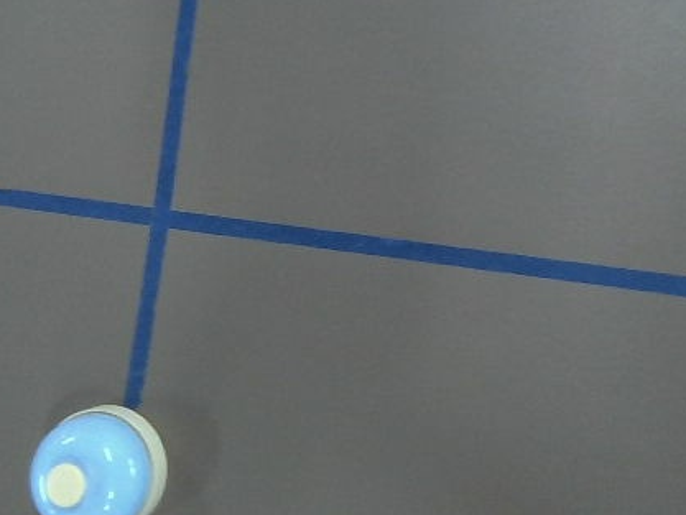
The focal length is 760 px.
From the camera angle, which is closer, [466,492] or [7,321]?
[466,492]

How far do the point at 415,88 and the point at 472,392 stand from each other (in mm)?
158

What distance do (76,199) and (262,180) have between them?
4.13 inches

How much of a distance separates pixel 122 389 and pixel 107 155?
127 mm

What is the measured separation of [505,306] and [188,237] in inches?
6.68

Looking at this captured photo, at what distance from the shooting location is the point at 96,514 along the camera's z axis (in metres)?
0.368

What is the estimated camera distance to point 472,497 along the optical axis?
376 mm

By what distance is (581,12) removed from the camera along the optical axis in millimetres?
383

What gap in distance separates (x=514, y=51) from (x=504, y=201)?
0.078 meters

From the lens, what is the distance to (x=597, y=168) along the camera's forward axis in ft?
1.238

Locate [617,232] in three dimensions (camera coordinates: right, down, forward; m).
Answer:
(0.135, -0.012, 0.374)

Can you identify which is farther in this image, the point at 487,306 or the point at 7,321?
the point at 7,321

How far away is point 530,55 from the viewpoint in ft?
1.267

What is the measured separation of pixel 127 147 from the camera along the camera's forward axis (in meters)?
0.416

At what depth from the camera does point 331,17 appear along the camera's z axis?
1.324 feet

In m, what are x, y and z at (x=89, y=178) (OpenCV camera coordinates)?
(-0.139, -0.043, 0.418)

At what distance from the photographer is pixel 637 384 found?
368mm

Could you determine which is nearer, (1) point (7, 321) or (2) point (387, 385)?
(2) point (387, 385)

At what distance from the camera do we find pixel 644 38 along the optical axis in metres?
0.378

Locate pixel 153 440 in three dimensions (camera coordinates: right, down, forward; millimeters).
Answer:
(-97, 93, 395)

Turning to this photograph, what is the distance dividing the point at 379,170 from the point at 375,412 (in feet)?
0.404
